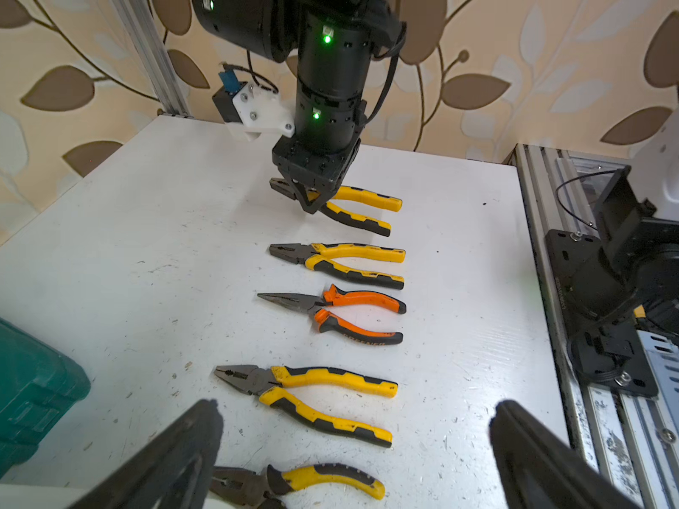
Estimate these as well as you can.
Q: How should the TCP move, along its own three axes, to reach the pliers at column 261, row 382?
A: 0.091 metres left, 0.136 metres down and 0.125 metres forward.
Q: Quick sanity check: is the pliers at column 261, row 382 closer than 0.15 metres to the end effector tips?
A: No.
